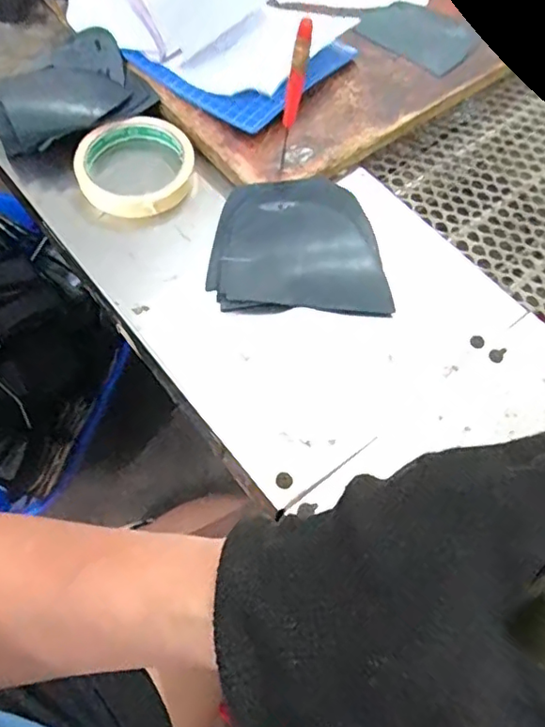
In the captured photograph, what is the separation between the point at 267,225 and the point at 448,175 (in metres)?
0.195

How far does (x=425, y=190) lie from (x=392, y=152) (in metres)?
0.052

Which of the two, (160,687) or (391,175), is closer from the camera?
(160,687)

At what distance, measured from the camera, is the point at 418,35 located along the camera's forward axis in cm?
53.9

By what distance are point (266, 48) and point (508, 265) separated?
281mm

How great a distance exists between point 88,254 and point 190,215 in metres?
0.083

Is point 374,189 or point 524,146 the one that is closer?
point 374,189

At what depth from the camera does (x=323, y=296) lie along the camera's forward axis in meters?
0.416

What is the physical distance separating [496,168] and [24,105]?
1.341 ft

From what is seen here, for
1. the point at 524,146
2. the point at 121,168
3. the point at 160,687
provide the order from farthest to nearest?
the point at 524,146 → the point at 121,168 → the point at 160,687

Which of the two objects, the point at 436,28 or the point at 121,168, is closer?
the point at 121,168

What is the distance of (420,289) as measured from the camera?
425 mm

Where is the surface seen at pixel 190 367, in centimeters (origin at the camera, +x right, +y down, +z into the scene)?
(-5.9, 0.3, 41.7)

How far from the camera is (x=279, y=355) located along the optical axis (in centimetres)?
42.1

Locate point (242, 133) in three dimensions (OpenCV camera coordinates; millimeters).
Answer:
(-24, -185, 464)

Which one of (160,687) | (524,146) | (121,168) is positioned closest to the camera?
(160,687)

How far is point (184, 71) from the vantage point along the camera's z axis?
48.0 cm

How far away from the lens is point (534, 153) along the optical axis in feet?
1.759

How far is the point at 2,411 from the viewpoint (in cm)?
82.9

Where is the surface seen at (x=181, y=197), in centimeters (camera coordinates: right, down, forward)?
(-7.2, -13.1, 45.7)

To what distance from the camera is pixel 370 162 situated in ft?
1.671

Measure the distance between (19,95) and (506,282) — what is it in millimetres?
417

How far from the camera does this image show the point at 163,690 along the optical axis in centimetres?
41.5
